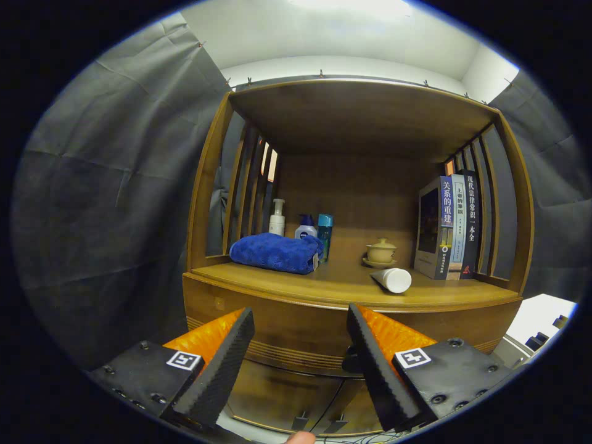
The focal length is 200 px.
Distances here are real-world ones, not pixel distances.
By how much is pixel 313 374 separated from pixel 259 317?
0.12 m

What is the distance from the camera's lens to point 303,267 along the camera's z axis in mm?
345

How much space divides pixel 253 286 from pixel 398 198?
50.7 cm

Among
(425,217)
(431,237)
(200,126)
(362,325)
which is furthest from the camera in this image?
(200,126)

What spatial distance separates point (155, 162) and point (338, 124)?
2.443 feet

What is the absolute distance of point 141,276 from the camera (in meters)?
0.62

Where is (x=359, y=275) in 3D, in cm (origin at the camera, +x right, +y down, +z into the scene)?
(12.4, 11.9, 36.8)

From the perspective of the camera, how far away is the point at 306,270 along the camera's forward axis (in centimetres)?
35.4

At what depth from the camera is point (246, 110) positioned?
39.1 cm

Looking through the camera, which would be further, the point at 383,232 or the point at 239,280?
the point at 383,232

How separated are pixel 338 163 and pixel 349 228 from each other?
0.24 m

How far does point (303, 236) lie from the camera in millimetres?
559

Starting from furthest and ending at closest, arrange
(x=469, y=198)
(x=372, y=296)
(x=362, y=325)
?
(x=469, y=198), (x=372, y=296), (x=362, y=325)

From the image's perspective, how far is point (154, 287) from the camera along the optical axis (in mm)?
685

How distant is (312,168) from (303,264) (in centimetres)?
41.1

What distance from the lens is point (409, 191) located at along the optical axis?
0.55m

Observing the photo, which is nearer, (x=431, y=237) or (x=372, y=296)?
(x=372, y=296)

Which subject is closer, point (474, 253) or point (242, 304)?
point (242, 304)

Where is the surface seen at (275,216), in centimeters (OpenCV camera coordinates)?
(-6.1, -1.8, 58.8)

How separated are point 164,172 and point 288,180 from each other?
22.63 inches

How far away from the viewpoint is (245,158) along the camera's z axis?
45.0 centimetres

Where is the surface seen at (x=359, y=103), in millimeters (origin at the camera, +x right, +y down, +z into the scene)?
(125, -278, 327)

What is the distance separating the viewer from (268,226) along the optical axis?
59.2 centimetres
